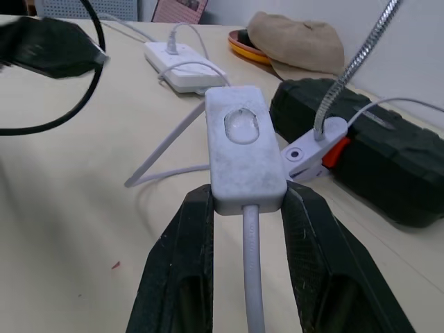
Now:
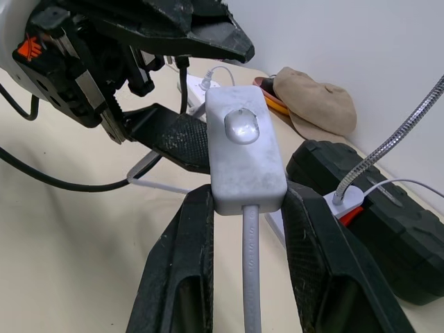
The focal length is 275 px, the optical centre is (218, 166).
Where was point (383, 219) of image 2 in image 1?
[372, 145]
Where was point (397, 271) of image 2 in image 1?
[394, 197]
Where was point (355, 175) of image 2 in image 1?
[329, 101]
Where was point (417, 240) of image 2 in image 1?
[411, 160]
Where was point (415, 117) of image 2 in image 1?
[385, 20]
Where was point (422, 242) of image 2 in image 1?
[416, 161]
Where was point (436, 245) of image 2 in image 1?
[432, 161]
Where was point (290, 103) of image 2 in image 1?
[268, 50]
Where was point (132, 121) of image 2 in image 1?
moved
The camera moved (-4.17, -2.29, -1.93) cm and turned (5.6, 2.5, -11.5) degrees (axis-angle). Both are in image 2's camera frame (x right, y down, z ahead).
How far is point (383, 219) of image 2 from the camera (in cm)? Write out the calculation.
Match in image 1: (372, 145)
Lens distortion: small
Corrected for the turn = (372, 145) rotated by (-5.6, -2.5, 11.5) degrees = (355, 201)
Disparity in x = 355 − 383 = -28 px
Pixels from centre = 355 − 218 = 137 px
Depth = (focal length × move right − pixels from centre × move ahead) ÷ disparity = (275 × (-4.17) − 137 × (-1.93)) ÷ (-28) = (-1146.75 − (-264.41)) ÷ (-28) = -882.34 ÷ (-28) = 31.5 cm
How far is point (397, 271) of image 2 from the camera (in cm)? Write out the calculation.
Match in image 1: (394, 197)
Lens distortion: small
Corrected for the turn = (394, 197) rotated by (-5.6, -2.5, 11.5) degrees = (369, 257)
Disparity in x = 369 − 397 = -28 px
Pixels from centre = 369 − 218 = 151 px
Depth = (focal length × move right − pixels from centre × move ahead) ÷ disparity = (275 × (-4.17) − 151 × (-1.93)) ÷ (-28) = (-1146.75 − (-291.43)) ÷ (-28) = -855.32 ÷ (-28) = 30.5 cm
